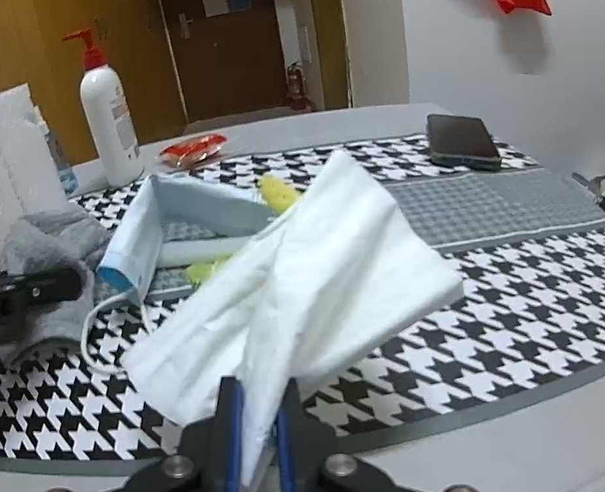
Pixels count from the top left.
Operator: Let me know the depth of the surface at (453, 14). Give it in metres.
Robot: 1.173 m.
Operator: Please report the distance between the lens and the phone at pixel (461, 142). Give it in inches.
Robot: 16.1 in.
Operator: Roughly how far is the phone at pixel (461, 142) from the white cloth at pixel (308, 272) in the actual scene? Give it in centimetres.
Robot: 35.9 cm.
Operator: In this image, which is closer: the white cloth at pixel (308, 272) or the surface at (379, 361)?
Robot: The white cloth at pixel (308, 272).
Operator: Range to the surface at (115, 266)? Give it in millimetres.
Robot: 215 mm.
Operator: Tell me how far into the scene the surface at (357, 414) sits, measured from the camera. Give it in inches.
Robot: 6.5 in.
